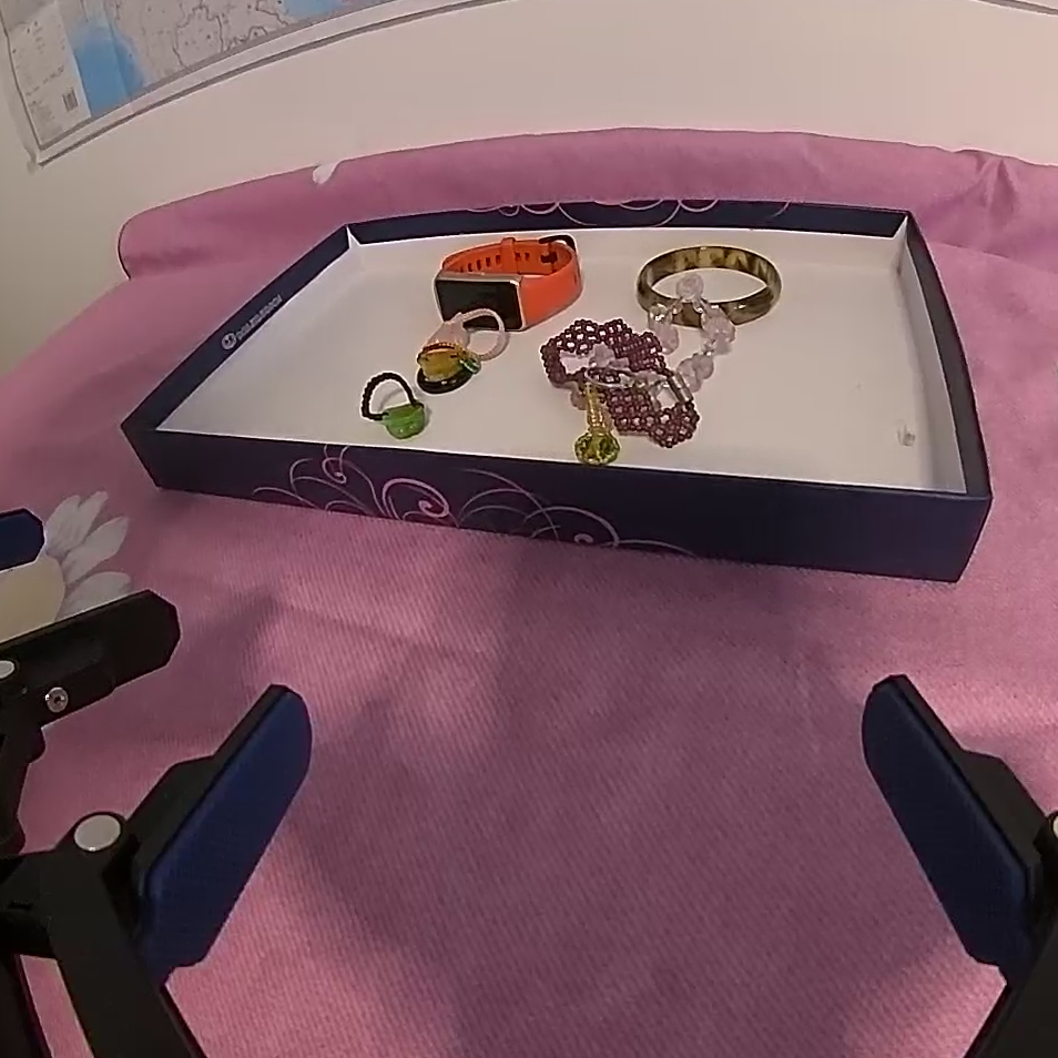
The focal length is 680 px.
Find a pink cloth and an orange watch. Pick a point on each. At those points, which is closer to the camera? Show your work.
Pink cloth: pixel (576, 902), depth ≈ 12.1 cm
Orange watch: pixel (526, 282), depth ≈ 26.7 cm
Comparison: 12.1 < 26.7
Closer to the camera: pink cloth
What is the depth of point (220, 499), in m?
0.233
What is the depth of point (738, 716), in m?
0.147
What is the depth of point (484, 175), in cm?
38.9
